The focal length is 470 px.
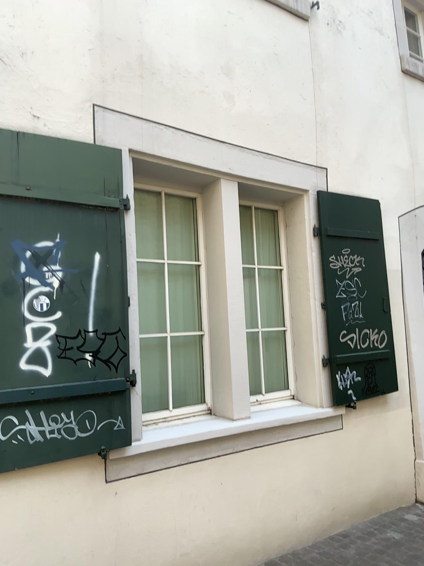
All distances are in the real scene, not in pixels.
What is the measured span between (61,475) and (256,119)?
2.65 metres

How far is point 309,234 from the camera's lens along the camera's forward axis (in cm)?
371

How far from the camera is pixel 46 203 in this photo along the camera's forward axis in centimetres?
244

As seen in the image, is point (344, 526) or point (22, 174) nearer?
point (22, 174)

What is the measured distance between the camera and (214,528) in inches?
114

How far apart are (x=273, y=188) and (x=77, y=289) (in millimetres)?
1795

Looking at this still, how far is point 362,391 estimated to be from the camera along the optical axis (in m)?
3.89

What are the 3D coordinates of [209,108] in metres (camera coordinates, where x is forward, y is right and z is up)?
(3.21, -0.02, 1.18)

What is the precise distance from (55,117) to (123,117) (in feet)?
1.37

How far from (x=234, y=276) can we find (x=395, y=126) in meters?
2.57

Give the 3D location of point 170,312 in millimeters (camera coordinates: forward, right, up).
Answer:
(3230, -293, -208)

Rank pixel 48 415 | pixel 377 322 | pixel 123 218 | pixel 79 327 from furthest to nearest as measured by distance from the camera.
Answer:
pixel 377 322
pixel 123 218
pixel 79 327
pixel 48 415

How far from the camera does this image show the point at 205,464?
292cm

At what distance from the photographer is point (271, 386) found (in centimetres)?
374

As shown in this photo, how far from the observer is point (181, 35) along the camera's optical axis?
3.14 metres

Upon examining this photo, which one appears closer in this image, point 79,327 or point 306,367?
point 79,327

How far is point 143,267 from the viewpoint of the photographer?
122 inches

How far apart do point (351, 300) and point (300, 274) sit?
48cm

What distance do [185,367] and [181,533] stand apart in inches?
40.6

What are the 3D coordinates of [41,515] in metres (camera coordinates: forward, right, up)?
(2.29, -0.83, -1.13)

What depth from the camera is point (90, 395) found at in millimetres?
2428

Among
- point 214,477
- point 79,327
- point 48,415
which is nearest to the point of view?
point 48,415
